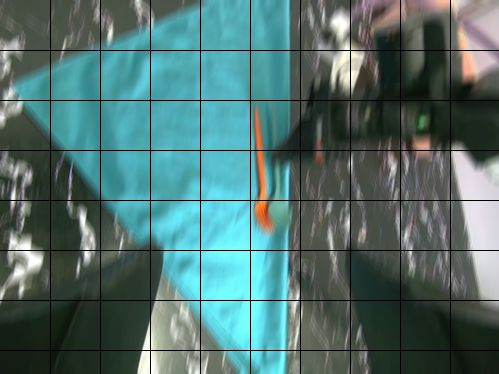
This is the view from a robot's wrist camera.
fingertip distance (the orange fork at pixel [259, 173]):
31.4 cm
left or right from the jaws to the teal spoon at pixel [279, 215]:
Right
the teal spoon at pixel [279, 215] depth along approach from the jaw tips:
20.7 cm
